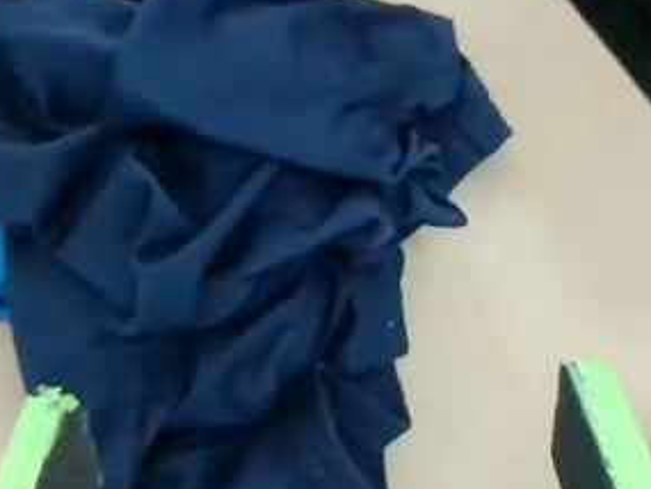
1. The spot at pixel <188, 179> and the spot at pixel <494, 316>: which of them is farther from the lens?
That's the spot at pixel <494, 316>.
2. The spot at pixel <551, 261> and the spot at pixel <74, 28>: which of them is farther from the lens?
That's the spot at pixel <551, 261>.
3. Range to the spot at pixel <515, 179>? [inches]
Roughly 20.5 inches.
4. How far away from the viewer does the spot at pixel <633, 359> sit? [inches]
Approximately 20.0 inches.
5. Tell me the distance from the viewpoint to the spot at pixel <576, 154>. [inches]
Roughly 21.1 inches.
